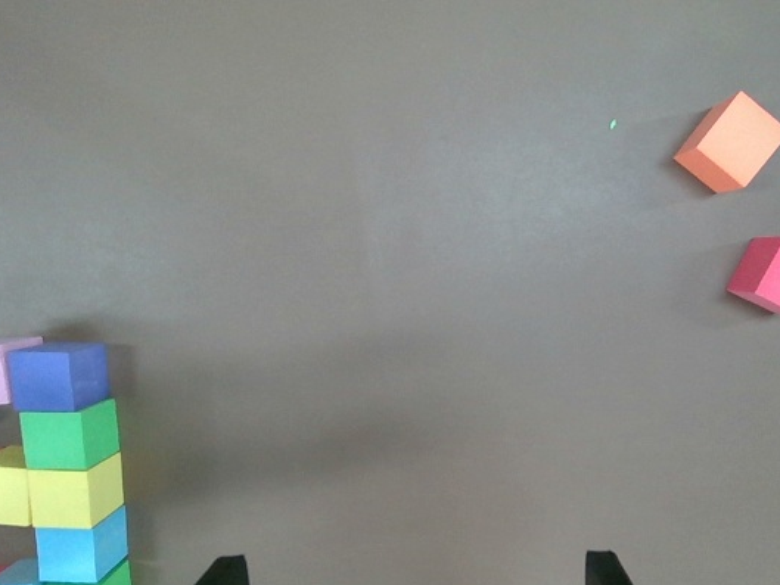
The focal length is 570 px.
- Say someone nudges the yellow block at (67, 500) straight away from the middle of the picture. Would it slide left or right?
[A] right
[B] left
- B
- Starting a slow upward pan at the bottom of the picture, which would a viewer see before the other: the blue foam cube at (61, 376) or the yellow block at (67, 500)?
[A] the yellow block
[B] the blue foam cube
- A
- Moving your eyes downward from the top of the picture, which do you hit first: the yellow block at (67, 500) or the blue foam cube at (61, 376)?
[A] the blue foam cube
[B] the yellow block
- A
